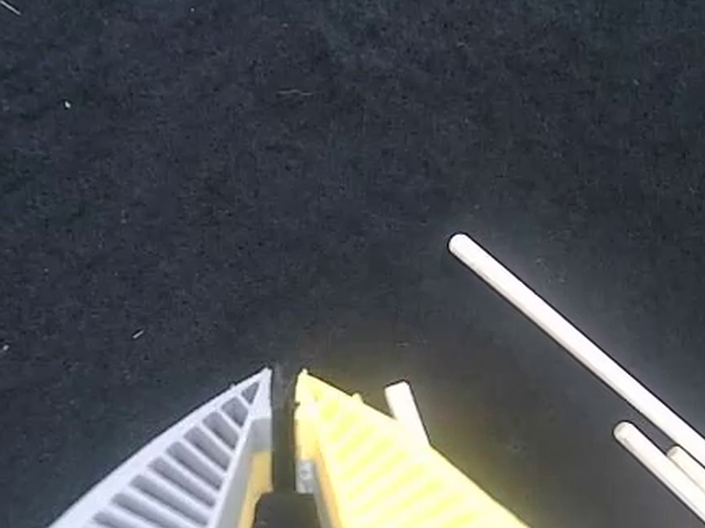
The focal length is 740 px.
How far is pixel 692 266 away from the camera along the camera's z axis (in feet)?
0.713

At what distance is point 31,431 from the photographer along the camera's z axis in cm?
15.9

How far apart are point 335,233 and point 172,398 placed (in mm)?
57

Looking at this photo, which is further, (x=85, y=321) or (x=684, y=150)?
(x=684, y=150)

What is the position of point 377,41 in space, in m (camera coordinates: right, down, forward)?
(0.007, -0.061, 0.207)

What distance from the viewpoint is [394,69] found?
0.675 feet

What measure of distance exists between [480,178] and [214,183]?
0.238 feet

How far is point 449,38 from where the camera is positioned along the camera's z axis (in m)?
0.213

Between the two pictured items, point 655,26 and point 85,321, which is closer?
point 85,321

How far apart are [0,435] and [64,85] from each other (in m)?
0.082

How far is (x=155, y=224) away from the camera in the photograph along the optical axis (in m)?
0.177

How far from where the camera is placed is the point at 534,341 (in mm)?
197

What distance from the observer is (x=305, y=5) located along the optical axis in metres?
0.203

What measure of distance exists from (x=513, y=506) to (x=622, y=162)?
0.105 m

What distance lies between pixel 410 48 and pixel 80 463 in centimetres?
13.7

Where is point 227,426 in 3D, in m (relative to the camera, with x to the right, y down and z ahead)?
(-0.021, 0.028, 0.126)

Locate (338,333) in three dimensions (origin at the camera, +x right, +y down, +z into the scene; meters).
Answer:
(-0.003, 0.017, 0.183)

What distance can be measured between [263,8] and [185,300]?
3.21 inches

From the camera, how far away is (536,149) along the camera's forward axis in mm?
212

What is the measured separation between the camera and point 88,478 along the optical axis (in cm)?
15.9
